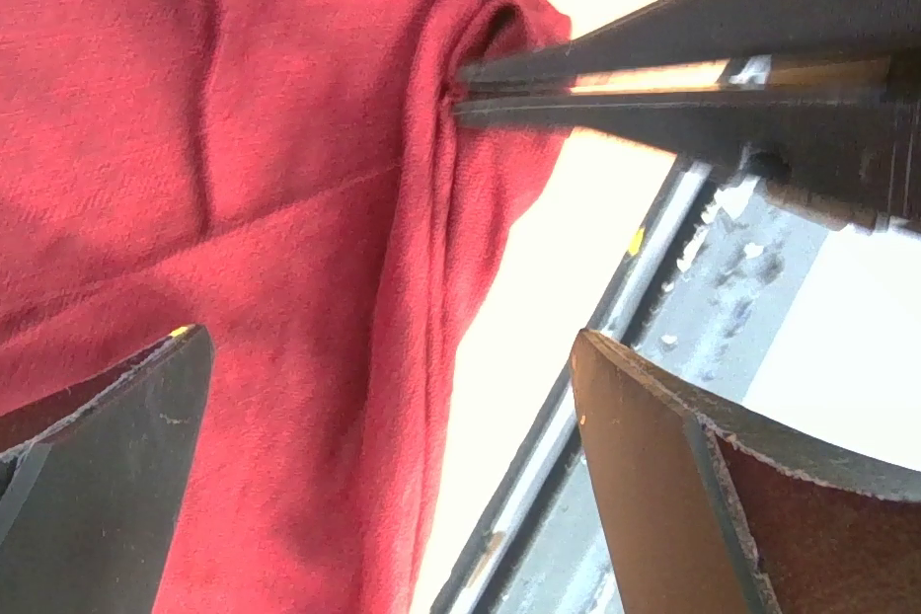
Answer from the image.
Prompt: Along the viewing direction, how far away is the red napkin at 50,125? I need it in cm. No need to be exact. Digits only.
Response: 13

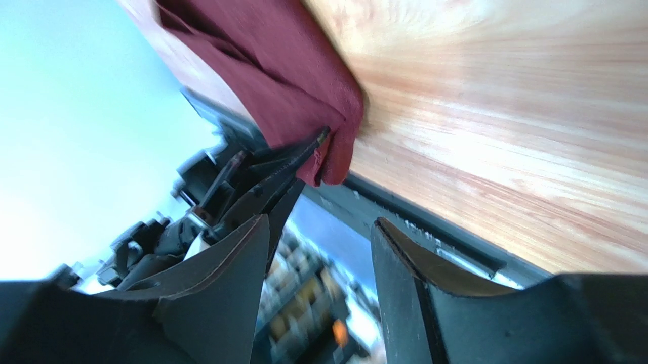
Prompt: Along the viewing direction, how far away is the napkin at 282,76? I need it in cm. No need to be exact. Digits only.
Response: 26

